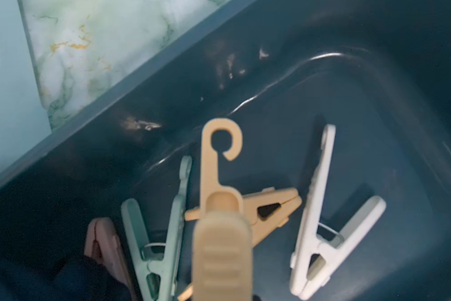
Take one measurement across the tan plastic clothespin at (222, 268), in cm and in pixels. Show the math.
True size ≈ 1.4 cm
Opposite edges: (192, 268), (252, 269)
Size in pixels = √((252 − 192)² + (269 − 268)²) = 60 px
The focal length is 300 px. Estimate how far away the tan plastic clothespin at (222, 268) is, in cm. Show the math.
Depth = focal length × true size ÷ size in pixels = 300 × 1.4 ÷ 60 = 7.0 cm
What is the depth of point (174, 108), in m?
0.141
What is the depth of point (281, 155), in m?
0.156
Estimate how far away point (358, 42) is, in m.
0.150
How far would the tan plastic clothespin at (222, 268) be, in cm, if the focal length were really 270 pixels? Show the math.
Depth = focal length × true size ÷ size in pixels = 270 × 1.4 ÷ 60 = 6.3 cm
